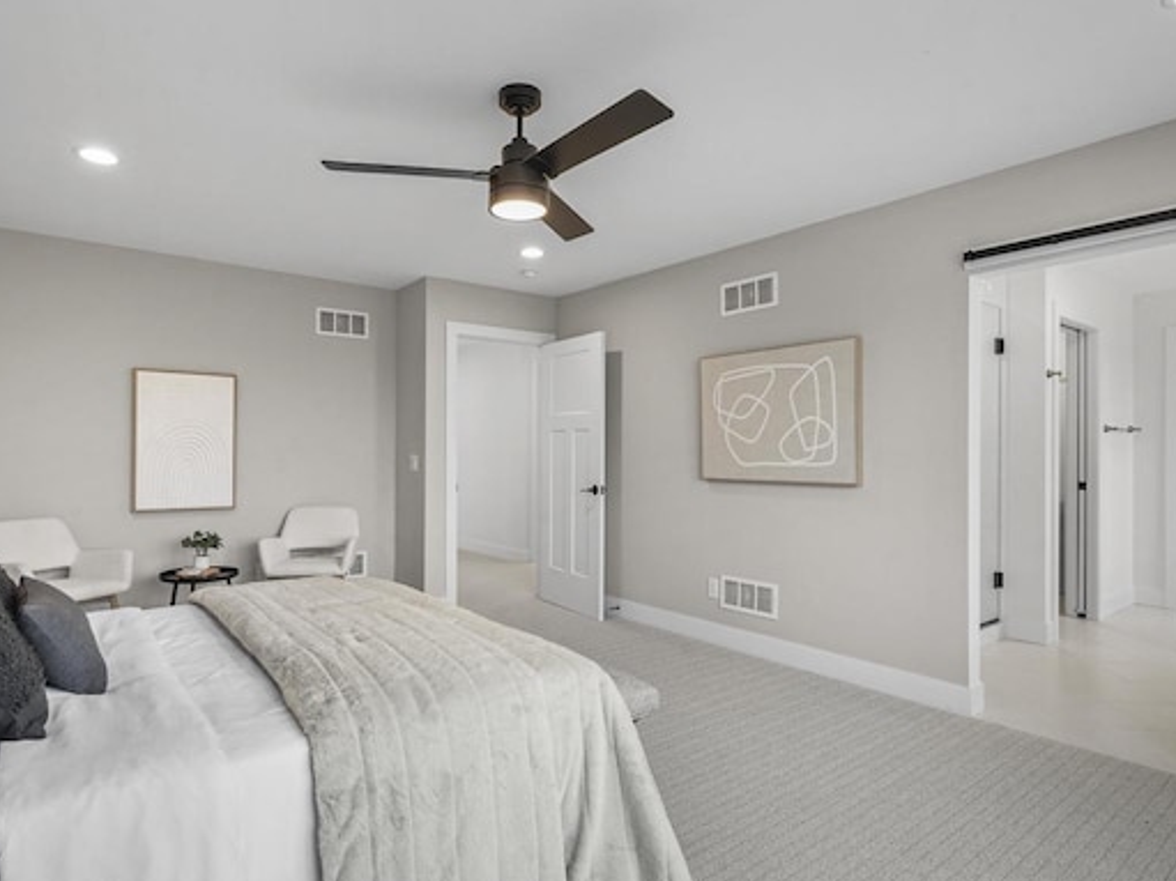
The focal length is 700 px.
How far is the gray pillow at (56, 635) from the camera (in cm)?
178.1
